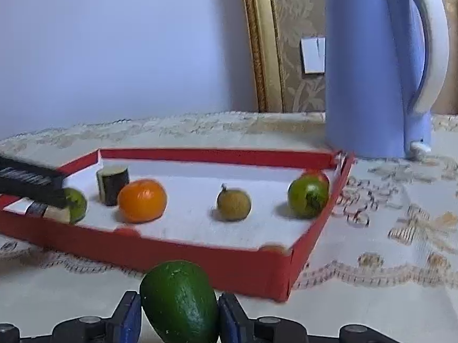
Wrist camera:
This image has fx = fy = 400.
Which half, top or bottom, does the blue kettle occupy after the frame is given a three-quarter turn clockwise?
top
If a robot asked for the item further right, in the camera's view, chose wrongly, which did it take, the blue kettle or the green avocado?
the green avocado
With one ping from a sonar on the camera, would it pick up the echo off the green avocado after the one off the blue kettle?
no
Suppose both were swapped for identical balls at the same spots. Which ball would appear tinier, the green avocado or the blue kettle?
the blue kettle
